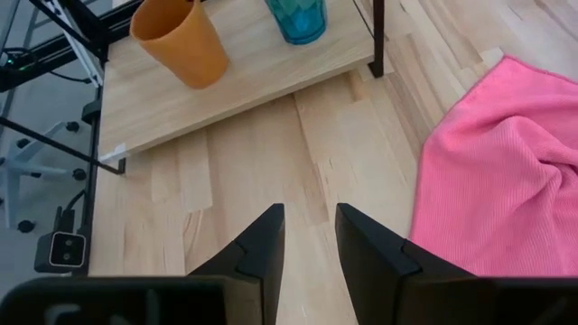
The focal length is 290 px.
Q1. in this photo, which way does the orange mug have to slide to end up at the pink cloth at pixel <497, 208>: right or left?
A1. right

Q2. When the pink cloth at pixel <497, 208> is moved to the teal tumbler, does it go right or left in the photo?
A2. left

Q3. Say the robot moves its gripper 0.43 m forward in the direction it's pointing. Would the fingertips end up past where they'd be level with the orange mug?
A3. yes

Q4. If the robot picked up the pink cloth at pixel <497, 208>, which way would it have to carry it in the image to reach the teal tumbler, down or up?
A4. up

